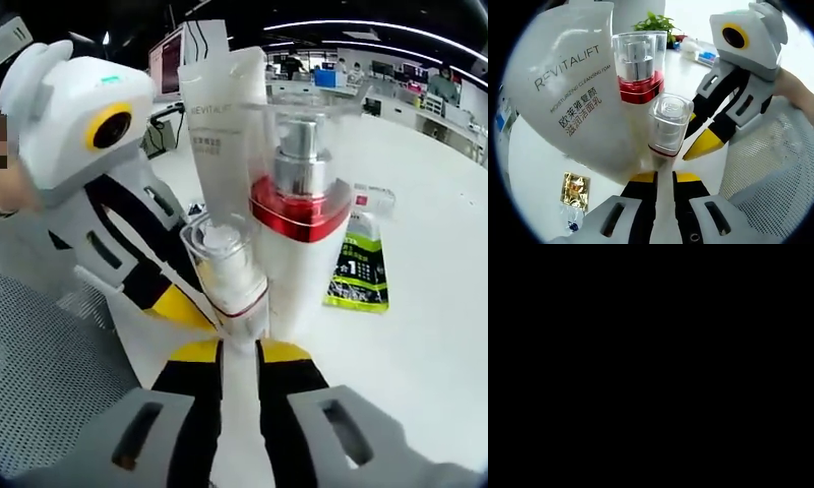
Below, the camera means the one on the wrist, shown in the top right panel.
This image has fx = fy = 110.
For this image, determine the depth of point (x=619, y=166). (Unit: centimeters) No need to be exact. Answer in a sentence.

The estimated depth of point (x=619, y=166) from the camera is 7 cm.

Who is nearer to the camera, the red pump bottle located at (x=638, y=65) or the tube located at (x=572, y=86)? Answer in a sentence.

Of the red pump bottle located at (x=638, y=65) and the tube located at (x=572, y=86), the shallower in depth is the tube.

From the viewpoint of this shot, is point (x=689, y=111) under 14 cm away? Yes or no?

yes

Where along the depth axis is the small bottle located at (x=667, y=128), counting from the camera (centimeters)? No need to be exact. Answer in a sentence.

Looking through the camera, the small bottle located at (x=667, y=128) is about 7 cm away.

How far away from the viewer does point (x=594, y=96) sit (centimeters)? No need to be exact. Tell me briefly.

The depth of point (x=594, y=96) is 4 cm.

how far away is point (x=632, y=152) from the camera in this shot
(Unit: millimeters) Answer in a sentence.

From the viewpoint of this photo, point (x=632, y=152) is 85 mm away.

